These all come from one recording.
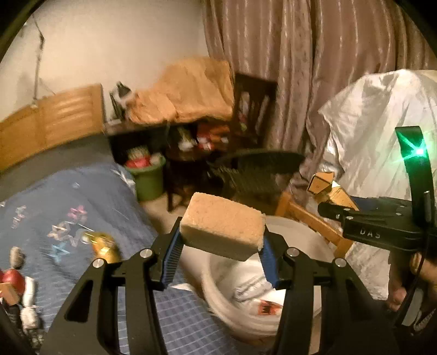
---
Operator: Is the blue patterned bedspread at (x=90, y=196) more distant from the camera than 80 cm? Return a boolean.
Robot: False
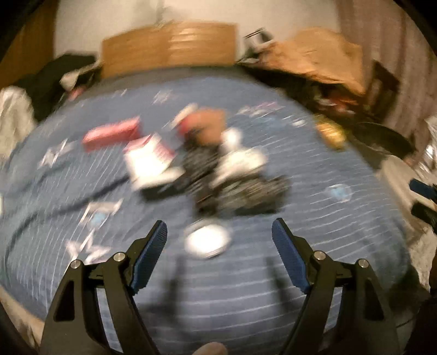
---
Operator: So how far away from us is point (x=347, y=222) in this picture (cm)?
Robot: 18 cm
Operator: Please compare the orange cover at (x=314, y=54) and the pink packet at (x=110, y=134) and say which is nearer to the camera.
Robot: The pink packet
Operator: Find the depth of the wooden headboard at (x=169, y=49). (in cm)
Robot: 125 cm
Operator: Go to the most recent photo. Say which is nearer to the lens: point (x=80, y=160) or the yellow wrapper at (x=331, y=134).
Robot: Point (x=80, y=160)
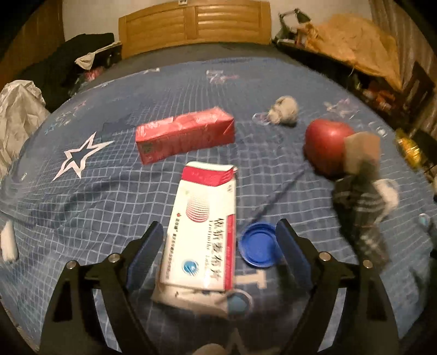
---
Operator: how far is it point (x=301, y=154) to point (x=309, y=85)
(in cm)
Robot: 38 cm
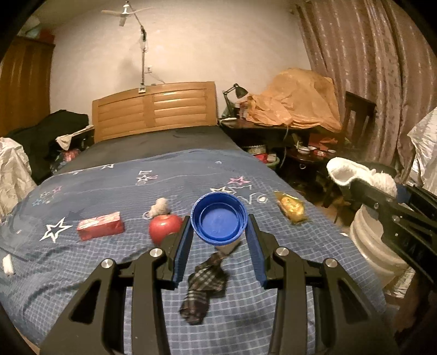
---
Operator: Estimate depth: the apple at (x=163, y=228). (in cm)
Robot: 30 cm
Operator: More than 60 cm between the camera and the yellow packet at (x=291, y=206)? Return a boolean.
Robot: False
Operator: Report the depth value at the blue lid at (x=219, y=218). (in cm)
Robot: 12 cm
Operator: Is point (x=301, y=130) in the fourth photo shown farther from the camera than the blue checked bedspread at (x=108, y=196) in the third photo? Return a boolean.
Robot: True
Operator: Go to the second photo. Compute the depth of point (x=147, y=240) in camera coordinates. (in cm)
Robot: 9 cm
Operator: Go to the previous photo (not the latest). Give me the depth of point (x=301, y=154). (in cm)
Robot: 21 cm
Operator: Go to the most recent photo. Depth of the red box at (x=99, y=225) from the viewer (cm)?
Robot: 32 cm
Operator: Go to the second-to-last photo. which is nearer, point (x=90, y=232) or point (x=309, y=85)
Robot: Point (x=90, y=232)
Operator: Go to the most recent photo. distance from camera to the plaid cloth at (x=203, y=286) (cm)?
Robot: 21 cm
